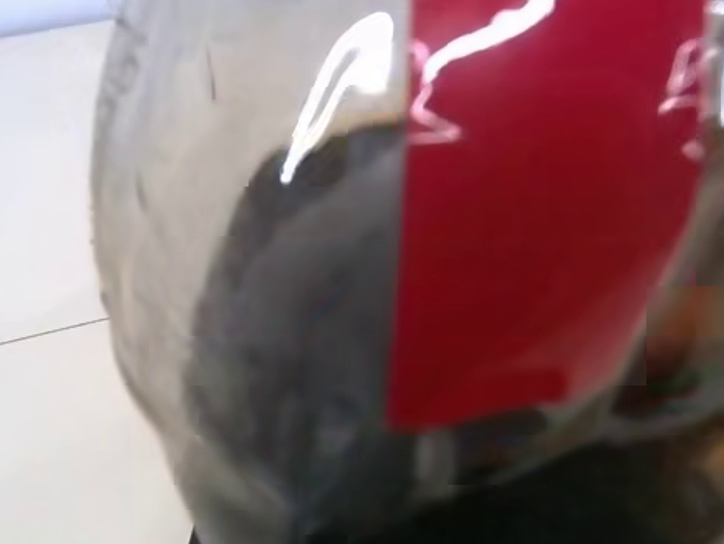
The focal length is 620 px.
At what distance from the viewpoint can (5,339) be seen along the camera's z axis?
8.68 inches

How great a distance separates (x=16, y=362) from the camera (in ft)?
0.69

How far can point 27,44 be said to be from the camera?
0.48m

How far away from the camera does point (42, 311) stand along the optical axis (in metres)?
0.23
